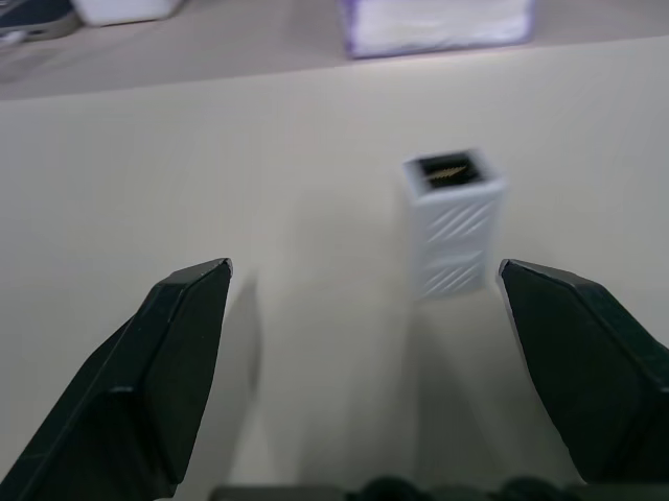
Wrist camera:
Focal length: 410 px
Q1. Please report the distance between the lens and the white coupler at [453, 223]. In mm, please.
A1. ~99 millimetres.

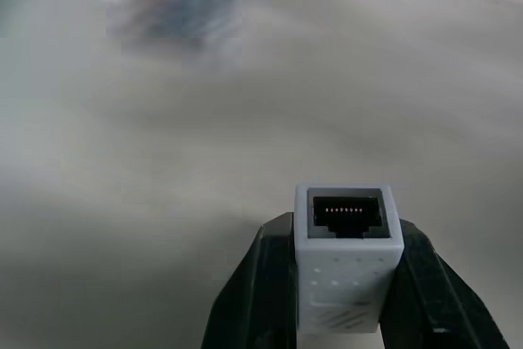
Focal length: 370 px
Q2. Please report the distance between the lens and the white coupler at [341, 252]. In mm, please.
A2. ~69 millimetres.

